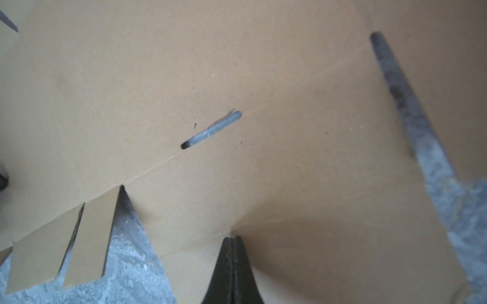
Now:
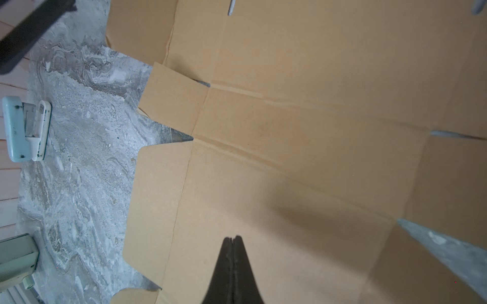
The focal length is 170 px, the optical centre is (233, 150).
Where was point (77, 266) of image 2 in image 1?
out of view
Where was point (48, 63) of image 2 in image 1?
out of view
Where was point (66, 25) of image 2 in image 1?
out of view
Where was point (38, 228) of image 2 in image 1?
out of view
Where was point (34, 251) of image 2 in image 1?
out of view
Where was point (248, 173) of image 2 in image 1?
[57, 137]
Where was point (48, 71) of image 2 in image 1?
out of view
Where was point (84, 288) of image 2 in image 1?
out of view
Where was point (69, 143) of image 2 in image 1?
out of view
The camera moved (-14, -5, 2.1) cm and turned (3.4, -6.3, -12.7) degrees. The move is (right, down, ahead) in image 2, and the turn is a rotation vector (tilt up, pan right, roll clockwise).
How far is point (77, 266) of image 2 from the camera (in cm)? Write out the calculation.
In image 1: out of view, so can't triangulate
Depth by eye ≈ 26.0 cm
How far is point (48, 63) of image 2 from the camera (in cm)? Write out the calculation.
In image 1: out of view, so can't triangulate
Depth by eye ≈ 32.5 cm
